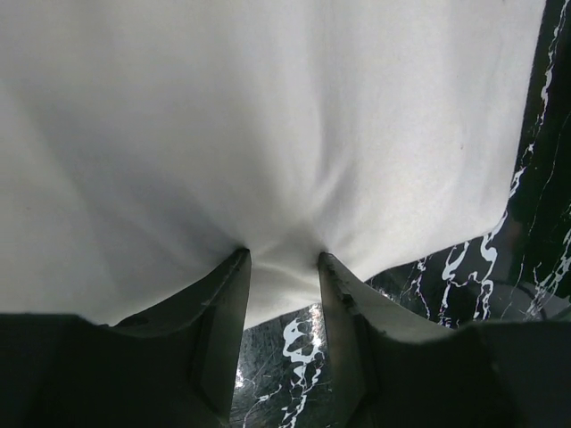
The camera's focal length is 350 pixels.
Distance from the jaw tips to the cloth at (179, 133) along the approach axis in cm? about 1.8 centimetres
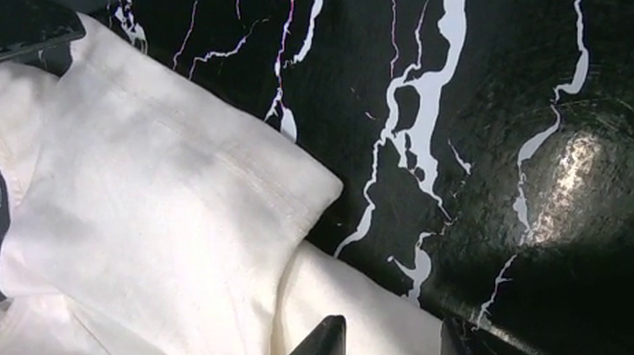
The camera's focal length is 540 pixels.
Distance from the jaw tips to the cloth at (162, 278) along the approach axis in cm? about 5.4 centimetres
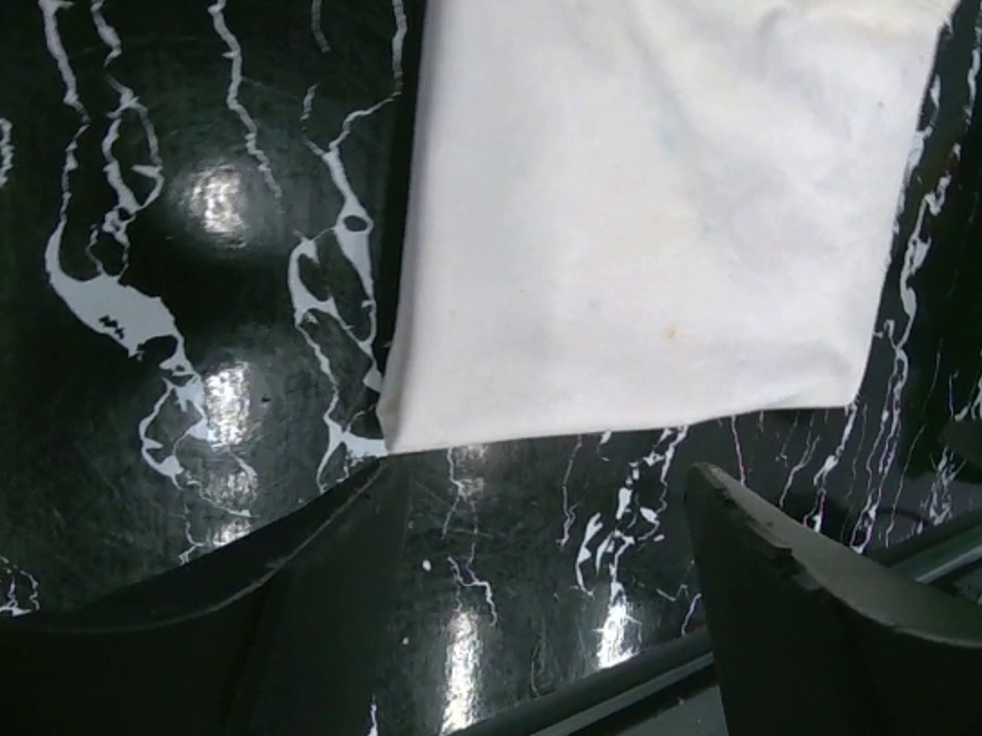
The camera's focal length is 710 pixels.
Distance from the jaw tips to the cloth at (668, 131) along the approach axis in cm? about 13.8 centimetres
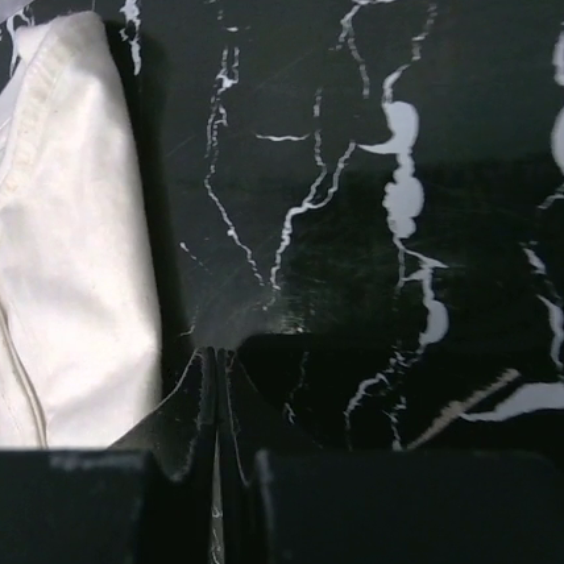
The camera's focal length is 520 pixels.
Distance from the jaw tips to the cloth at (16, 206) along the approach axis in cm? about 8.2 centimetres
